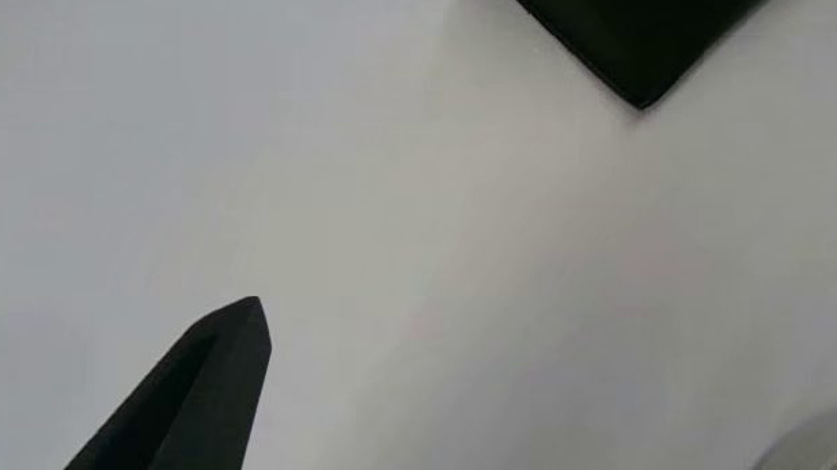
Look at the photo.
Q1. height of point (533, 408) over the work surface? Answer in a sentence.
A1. Relative to the work surface, the height of point (533, 408) is 0.0 inches.

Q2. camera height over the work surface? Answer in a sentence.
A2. The camera is 11.1 inches above the work surface.

